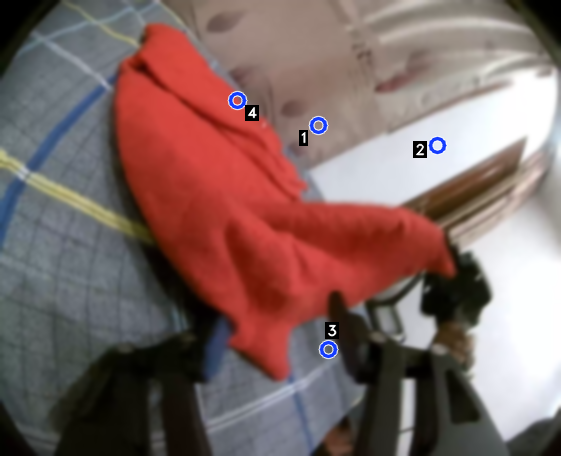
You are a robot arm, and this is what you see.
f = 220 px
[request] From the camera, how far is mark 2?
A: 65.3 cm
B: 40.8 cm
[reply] A: 65.3 cm
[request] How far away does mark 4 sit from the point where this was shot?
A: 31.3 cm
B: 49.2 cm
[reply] A: 31.3 cm
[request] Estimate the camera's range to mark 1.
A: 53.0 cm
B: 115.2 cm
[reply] A: 53.0 cm
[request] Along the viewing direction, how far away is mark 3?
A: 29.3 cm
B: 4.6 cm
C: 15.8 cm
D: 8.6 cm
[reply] A: 29.3 cm
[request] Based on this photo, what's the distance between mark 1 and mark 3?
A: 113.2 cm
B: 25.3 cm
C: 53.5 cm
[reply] C: 53.5 cm
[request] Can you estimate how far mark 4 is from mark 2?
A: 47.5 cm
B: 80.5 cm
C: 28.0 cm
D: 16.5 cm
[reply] B: 80.5 cm
